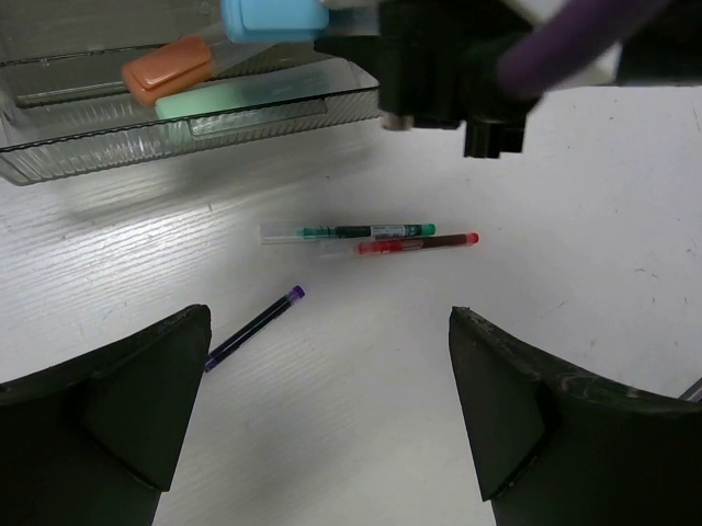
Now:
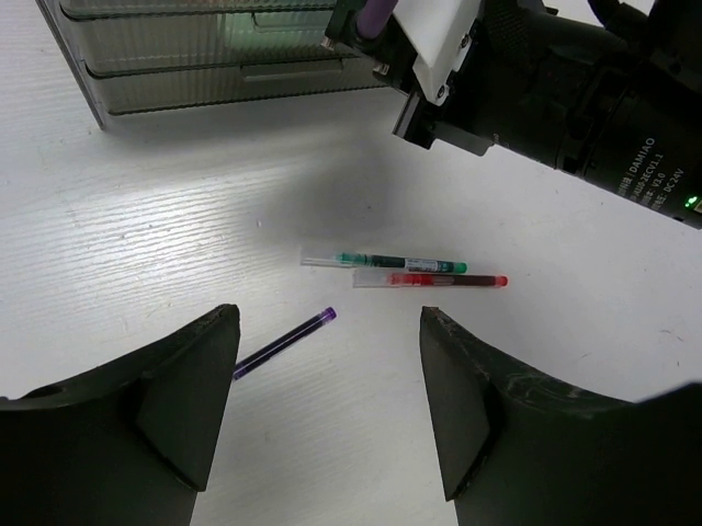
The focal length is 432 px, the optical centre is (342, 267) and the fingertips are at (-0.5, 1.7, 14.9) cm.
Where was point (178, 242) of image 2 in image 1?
[126, 236]
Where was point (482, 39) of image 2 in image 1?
out of view
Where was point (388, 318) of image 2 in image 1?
[360, 288]
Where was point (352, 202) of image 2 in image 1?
[308, 172]
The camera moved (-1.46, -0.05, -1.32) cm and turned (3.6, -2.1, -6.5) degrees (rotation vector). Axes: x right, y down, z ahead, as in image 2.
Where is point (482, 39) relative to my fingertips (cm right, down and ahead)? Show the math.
In image 1: out of view, so can't triangulate
Depth by eye ≈ 17.9 cm
Right of the camera = (x - centre x) × depth / focal length = (482 - 342) × 17.9 / 432 = 5.8 cm
Down from the camera = (y - centre y) × depth / focal length = (39 - 267) × 17.9 / 432 = -9.4 cm
From the fingertips = (right, down, depth) - fingertips = (5.8, -9.4, 17.9) - (-0.5, 1.7, 14.9) = (6.3, -11.1, 3.0) cm
Between the fingers? no
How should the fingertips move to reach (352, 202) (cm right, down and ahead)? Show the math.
In image 1: (308, 172)
Lens distortion: small
Without the rotation = (308, 172) rotated by (-3.6, 2.1, 6.5) degrees = (333, 198)
Disparity in x = 333 - 352 = -19 px
Pixels from centre = 333 - 342 = -9 px
Depth = (focal length × move right - pixels from centre × move ahead) / disparity = (432 × (-1.46) - (-9) × (-1.32)) / (-19) = (-630.72 - 11.88) / (-19) = -642.6 / (-19) = 33.8 cm
Right of the camera = (x - centre x) × depth / focal length = (352 - 342) × 33.8 / 432 = 0.8 cm
Down from the camera = (y - centre y) × depth / focal length = (202 - 267) × 33.8 / 432 = -5.1 cm
From the fingertips = (right, down, depth) - fingertips = (0.8, -5.1, 33.8) - (-0.5, 1.7, 14.9) = (1.3, -6.8, 18.9) cm
Between the fingers? no
